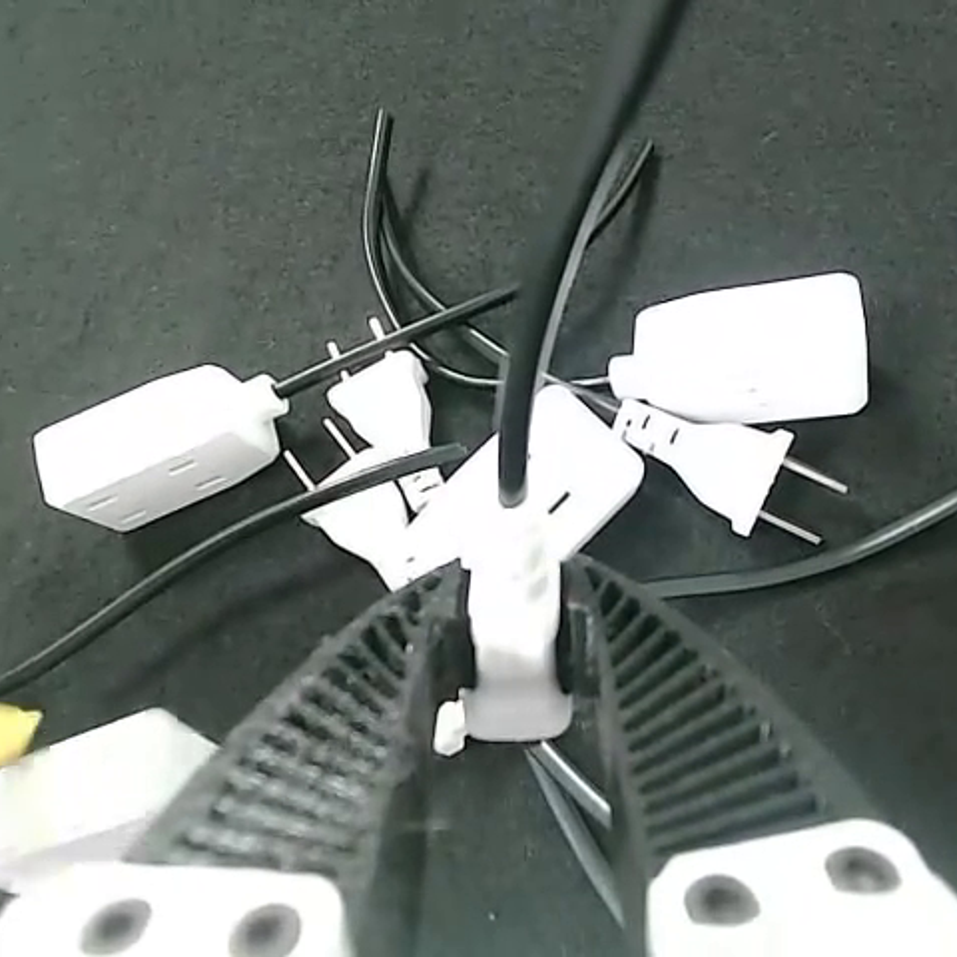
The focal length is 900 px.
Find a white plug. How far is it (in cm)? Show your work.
Pixel: (178, 439)
Opposite edges: (44, 498), (276, 397)
Size in pixels = √((276 − 44)² + (498 − 397)²) = 253 px
Real size ≈ 5.6 cm
Distance = focal length × real size / size in pixels = 900 × 5.6 / 253 = 19.9 cm
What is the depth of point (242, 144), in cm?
28.3
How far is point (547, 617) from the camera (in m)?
0.126
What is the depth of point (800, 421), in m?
0.207
